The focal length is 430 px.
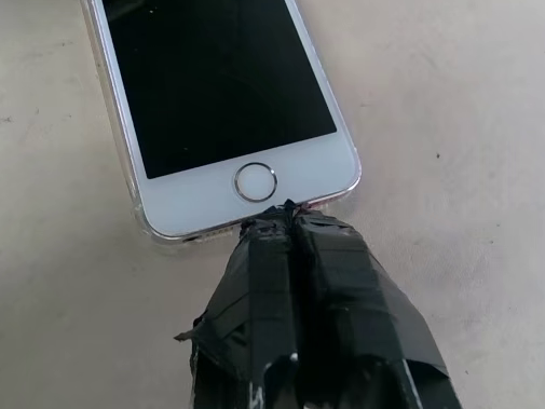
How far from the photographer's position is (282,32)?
0.120m

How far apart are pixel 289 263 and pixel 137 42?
2.95 inches

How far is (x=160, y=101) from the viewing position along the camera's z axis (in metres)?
0.107

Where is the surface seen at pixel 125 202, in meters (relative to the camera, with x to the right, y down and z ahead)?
(-0.039, -0.001, 0.110)

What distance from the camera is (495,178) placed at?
0.430 feet

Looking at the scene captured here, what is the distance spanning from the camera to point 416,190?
126mm

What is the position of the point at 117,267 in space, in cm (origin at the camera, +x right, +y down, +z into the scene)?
(-3.9, 1.6, 10.5)

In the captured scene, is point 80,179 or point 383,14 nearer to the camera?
point 80,179

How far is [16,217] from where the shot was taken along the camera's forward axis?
0.103 m

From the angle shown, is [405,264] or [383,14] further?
[383,14]

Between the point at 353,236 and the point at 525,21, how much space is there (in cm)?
12.1

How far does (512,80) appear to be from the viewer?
0.142 meters

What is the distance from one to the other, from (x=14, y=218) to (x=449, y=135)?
0.125 meters

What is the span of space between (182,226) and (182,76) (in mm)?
40

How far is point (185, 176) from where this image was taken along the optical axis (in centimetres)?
10.3

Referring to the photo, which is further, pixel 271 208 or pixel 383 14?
pixel 383 14

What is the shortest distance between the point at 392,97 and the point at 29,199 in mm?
108

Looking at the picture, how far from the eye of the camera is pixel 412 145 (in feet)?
0.425

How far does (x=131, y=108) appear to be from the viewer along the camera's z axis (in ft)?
0.344

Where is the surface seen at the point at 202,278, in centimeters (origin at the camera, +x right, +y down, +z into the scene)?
(-1.8, 1.9, 10.9)

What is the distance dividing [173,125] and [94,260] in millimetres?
39
